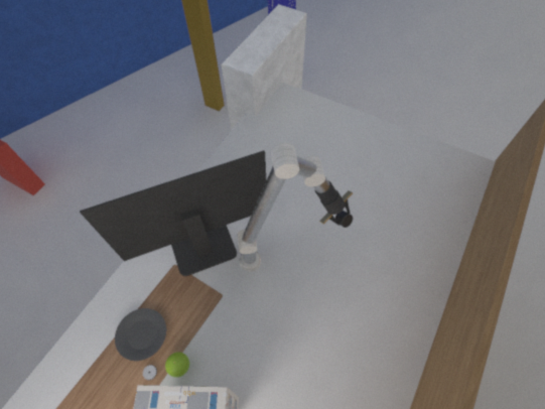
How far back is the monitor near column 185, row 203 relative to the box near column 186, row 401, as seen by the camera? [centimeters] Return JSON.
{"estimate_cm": 27}
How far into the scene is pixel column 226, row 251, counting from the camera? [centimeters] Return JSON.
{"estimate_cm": 137}
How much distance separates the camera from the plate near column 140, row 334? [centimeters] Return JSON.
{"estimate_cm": 121}
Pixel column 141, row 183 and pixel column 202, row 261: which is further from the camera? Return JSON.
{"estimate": "pixel column 141, row 183"}
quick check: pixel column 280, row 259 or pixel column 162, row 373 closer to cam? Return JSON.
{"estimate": "pixel column 162, row 373"}
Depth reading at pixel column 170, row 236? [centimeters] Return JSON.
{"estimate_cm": 122}
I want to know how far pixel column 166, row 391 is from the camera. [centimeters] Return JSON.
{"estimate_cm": 85}
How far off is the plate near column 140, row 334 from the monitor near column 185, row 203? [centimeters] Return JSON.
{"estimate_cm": 48}
